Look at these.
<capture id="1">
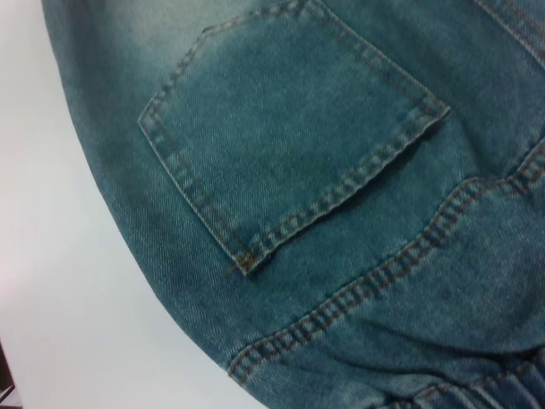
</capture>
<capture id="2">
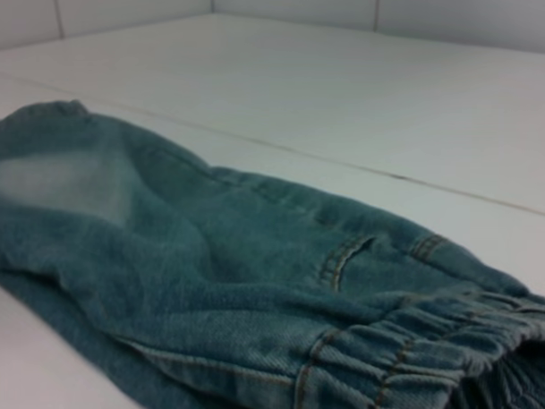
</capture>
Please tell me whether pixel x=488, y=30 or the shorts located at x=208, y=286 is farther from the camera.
pixel x=488, y=30
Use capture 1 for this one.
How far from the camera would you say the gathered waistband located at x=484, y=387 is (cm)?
20.2
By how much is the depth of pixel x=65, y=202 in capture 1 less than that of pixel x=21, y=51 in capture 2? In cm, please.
54.4
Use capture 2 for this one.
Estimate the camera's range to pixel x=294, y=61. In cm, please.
81.5
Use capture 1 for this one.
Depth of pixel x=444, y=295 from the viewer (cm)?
21.3
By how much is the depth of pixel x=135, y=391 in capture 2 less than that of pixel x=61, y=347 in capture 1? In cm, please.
3.8
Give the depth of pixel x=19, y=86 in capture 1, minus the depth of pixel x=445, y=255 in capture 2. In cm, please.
6.3
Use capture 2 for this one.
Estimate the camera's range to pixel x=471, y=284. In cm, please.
25.7
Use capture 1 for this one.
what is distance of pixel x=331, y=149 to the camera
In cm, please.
25.5
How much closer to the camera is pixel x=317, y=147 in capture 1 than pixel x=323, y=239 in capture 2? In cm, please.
4.6
